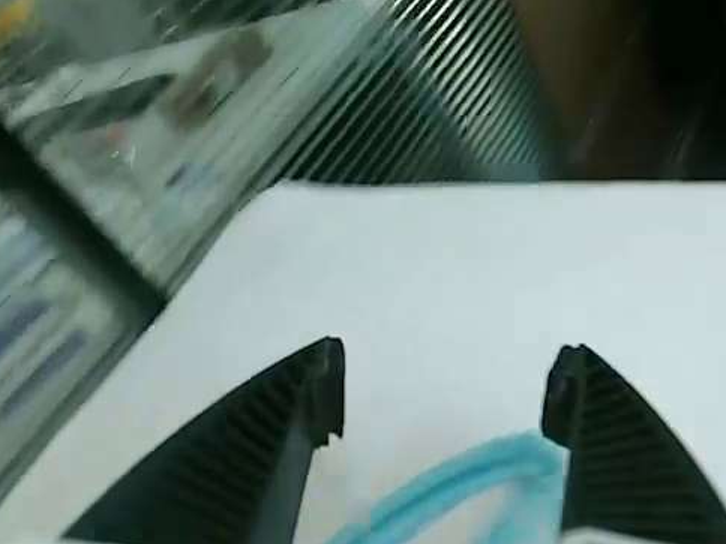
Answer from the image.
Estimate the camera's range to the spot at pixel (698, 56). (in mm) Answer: 1657 mm
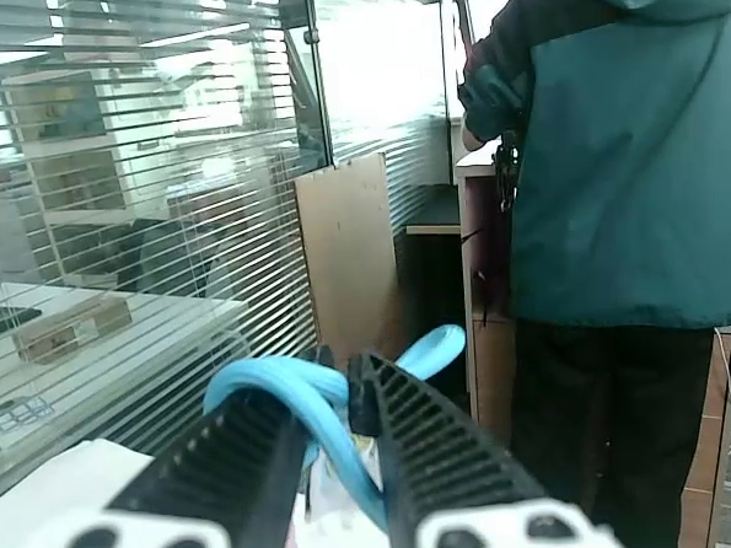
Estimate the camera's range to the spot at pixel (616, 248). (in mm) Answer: 831 mm
